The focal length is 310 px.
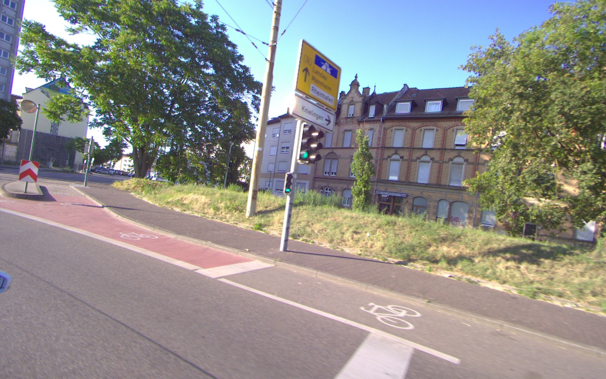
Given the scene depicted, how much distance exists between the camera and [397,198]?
4009cm

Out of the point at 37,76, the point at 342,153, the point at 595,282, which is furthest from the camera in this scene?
the point at 342,153

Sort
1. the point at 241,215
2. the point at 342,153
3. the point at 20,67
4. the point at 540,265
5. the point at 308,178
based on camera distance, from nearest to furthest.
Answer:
the point at 540,265, the point at 241,215, the point at 20,67, the point at 342,153, the point at 308,178

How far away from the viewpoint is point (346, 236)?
927 centimetres

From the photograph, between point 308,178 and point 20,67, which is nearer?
point 20,67

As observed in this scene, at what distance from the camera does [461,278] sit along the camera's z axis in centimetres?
686

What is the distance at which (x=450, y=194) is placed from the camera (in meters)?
30.2

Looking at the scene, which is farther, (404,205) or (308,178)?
(308,178)

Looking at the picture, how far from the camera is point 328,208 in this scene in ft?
37.8

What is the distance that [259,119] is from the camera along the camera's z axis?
1199 cm

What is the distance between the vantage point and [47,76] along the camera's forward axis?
23.9 m

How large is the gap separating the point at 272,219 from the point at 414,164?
82.2ft

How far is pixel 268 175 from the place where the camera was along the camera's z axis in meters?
50.4

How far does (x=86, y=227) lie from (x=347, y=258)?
21.6 ft

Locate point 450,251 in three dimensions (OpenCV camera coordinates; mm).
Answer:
(3780, 1320, 8030)

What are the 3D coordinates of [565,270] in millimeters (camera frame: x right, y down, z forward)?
(5691, 1521, 6798)

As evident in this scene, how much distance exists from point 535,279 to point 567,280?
608mm

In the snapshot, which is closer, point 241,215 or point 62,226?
point 62,226

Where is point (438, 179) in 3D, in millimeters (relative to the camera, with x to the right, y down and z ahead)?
(13315, -1790, 30829)

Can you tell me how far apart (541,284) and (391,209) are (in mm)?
27194

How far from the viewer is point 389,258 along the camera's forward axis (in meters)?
7.87

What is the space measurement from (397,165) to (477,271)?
27.5 metres

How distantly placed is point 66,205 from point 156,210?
2897 millimetres
